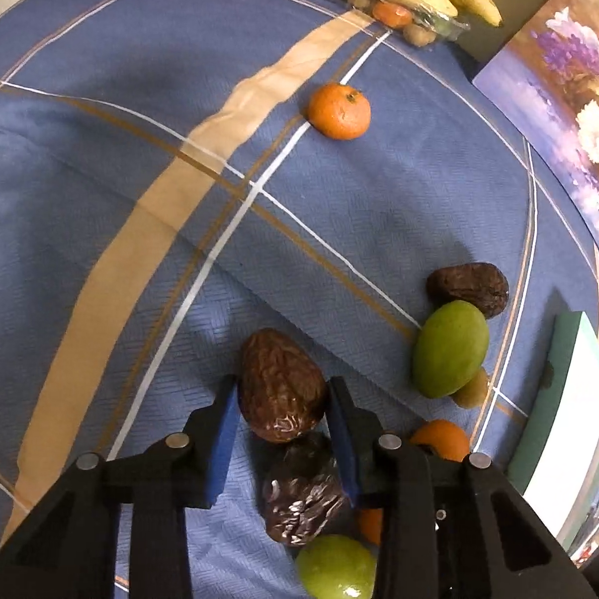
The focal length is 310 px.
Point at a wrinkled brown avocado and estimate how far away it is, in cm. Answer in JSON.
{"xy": [281, 390], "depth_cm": 10.2}
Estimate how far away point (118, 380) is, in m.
0.113
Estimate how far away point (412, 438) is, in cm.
13.1
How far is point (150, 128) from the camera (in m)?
0.128
